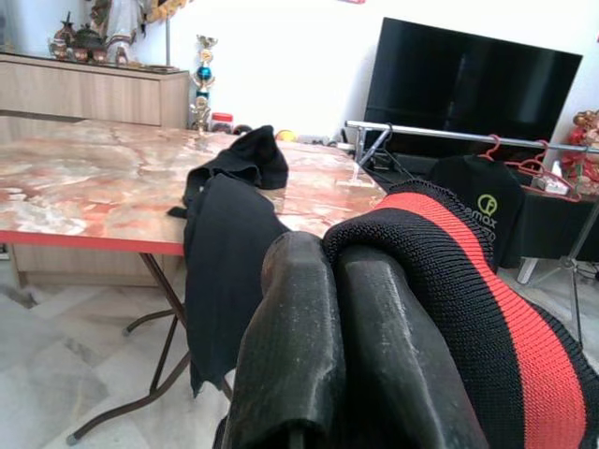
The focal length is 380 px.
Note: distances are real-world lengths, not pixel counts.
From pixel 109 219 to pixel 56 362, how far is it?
0.896 metres

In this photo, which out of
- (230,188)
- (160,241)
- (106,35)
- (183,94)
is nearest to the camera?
(160,241)

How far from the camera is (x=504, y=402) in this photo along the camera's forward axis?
0.081 meters

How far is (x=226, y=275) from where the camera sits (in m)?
0.506

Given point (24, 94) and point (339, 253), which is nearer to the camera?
point (339, 253)

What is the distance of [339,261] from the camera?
0.083 metres

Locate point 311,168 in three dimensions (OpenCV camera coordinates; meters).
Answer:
(0.018, -0.146, 1.001)

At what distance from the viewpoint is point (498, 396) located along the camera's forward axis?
81 millimetres

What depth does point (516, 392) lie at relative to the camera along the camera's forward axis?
0.081 meters

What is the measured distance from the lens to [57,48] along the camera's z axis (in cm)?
121.1

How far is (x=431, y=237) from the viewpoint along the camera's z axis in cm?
8.4

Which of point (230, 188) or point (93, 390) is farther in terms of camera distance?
point (93, 390)

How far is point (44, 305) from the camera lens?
141.1cm

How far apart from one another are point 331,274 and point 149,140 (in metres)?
1.088

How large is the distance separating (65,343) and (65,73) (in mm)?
870

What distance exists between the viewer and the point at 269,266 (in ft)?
0.308

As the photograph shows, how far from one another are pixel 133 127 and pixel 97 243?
0.796 metres

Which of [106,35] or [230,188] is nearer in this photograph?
[230,188]

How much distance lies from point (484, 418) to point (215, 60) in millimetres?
1886

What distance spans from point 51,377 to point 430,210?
1367 mm

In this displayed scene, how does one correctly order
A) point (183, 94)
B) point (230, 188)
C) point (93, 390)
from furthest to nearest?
point (183, 94)
point (93, 390)
point (230, 188)

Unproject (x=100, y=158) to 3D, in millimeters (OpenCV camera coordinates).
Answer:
(-450, -147, 842)

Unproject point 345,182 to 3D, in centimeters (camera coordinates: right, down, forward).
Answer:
(9.9, -10.1, 92.0)
